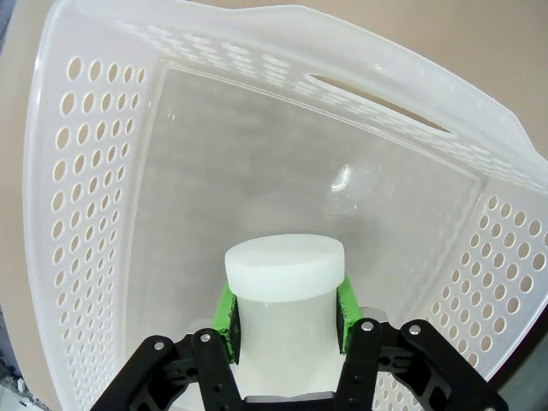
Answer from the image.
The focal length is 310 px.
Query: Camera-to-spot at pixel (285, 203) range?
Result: 156 millimetres
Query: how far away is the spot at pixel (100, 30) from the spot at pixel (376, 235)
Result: 157 millimetres
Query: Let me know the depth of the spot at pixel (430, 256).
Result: 166 millimetres
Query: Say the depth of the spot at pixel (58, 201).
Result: 95 millimetres
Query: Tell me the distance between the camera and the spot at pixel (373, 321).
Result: 105 millimetres
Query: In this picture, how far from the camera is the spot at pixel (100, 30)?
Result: 77 millimetres
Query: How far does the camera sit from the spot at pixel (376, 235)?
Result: 162 millimetres
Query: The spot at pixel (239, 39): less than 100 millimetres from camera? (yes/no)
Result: yes
